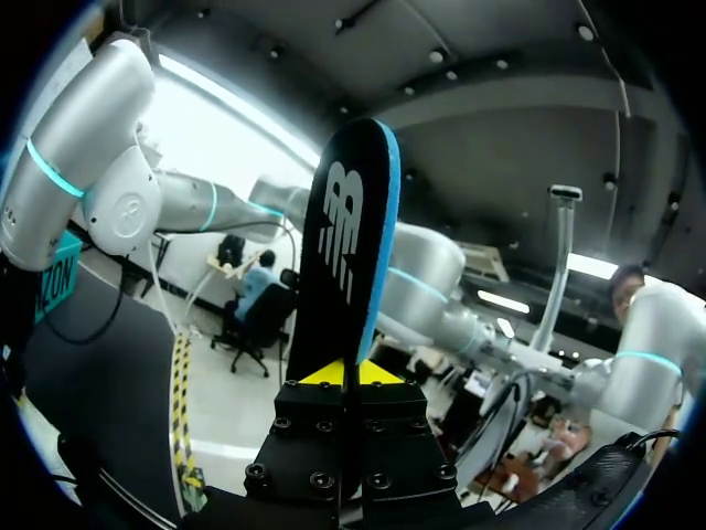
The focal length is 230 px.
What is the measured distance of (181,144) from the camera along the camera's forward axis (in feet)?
6.428

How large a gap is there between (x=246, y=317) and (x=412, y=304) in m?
1.925

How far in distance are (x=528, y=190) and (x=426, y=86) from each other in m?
1.830

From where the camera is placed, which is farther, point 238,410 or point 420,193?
point 420,193

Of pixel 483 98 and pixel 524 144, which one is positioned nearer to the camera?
pixel 483 98

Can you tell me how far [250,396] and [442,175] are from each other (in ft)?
11.761

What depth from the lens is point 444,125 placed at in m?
2.191

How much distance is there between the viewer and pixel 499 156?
211.0 cm

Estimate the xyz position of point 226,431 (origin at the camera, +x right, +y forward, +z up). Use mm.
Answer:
(-814, 1057, -1014)

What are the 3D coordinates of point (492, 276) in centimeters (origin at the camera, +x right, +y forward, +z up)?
(251.0, 372.1, -8.9)

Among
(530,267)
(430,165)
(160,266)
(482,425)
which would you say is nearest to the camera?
(482,425)

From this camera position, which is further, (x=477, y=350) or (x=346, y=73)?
(x=346, y=73)

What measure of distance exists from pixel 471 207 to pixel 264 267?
10.371 feet

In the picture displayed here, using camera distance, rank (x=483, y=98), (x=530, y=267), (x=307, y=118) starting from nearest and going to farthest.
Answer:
(x=483, y=98) < (x=307, y=118) < (x=530, y=267)

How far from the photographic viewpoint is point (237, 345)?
2.065 m

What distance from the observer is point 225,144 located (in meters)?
2.312

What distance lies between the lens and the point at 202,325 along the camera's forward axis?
219.9 cm

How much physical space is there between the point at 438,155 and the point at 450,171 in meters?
0.319

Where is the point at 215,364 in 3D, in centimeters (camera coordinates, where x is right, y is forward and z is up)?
(-124.3, 169.6, -83.3)

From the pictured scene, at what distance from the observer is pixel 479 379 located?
2.205m

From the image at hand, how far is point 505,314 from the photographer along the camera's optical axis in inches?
173.76

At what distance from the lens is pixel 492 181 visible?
255.7cm

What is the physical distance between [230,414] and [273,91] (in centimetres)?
347.8
